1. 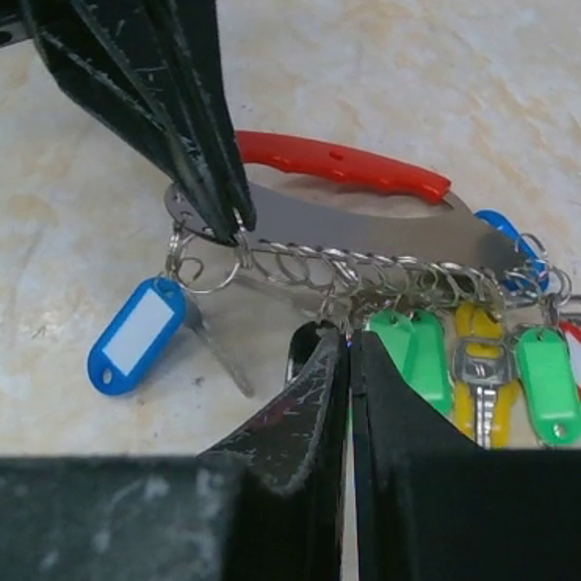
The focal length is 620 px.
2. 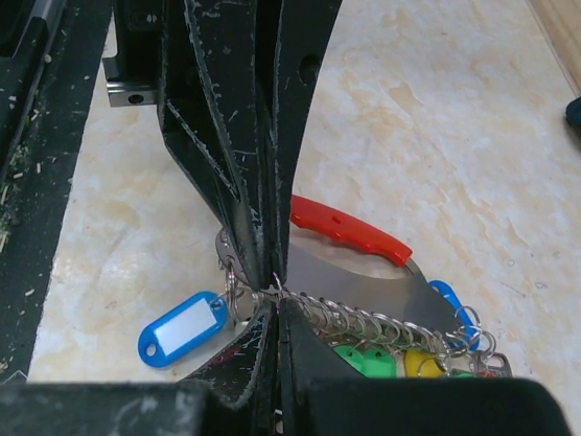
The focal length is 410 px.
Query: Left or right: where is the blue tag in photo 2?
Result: Right
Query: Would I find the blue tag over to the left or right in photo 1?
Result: Left
